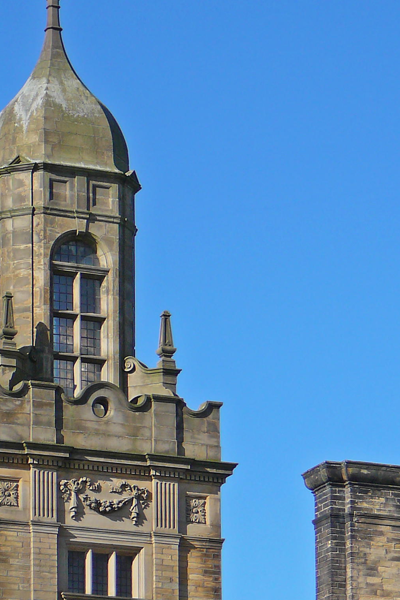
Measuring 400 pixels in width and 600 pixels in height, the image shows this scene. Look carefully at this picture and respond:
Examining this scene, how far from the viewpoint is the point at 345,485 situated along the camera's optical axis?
59522 mm

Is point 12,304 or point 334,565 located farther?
point 12,304

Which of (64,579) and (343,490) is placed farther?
(64,579)

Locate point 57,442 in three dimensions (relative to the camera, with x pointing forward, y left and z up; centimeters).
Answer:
(7432, 415, -414)

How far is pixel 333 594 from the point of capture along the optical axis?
58.7 m

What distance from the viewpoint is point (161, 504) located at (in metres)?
75.3

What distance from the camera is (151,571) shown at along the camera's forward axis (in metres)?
74.6

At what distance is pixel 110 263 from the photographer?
3086 inches

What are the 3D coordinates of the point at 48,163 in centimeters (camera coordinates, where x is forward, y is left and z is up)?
(7800, 461, 417)

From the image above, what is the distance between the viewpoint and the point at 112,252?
7846cm

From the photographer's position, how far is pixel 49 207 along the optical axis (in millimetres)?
77724

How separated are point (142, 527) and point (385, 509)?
53.4ft

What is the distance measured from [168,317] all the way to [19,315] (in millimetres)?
4545

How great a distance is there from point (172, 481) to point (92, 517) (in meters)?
2.99

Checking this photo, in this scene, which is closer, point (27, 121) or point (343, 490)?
point (343, 490)

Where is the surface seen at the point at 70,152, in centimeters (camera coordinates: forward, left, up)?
(7889, 400, 455)

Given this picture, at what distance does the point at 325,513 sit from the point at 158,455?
652 inches

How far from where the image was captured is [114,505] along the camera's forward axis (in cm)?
7443

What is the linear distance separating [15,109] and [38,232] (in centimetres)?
475

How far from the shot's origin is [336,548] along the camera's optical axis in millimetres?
59081

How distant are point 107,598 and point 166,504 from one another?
359 centimetres
